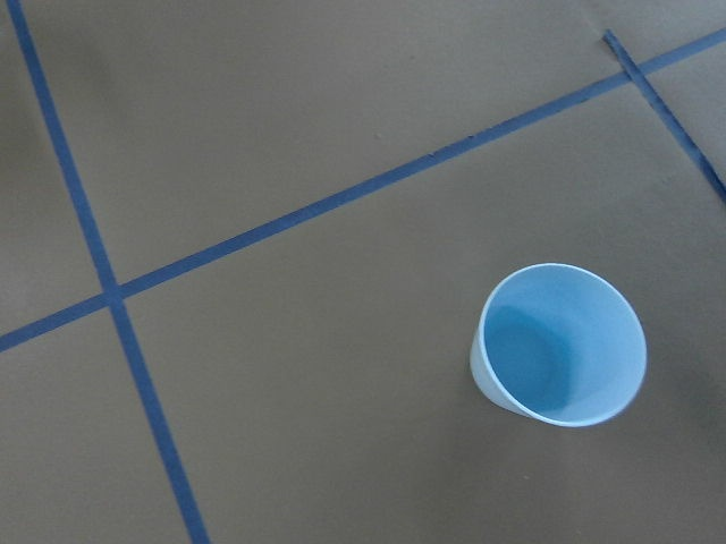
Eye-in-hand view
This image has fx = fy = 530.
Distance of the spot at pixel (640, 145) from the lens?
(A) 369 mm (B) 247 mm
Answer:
A
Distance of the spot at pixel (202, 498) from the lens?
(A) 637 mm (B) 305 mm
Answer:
B
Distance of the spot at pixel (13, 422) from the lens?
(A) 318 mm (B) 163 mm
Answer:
A
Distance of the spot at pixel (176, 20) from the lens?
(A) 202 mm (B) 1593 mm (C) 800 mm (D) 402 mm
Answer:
D
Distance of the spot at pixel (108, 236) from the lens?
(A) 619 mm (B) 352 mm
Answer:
B
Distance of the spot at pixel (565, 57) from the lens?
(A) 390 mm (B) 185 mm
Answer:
A
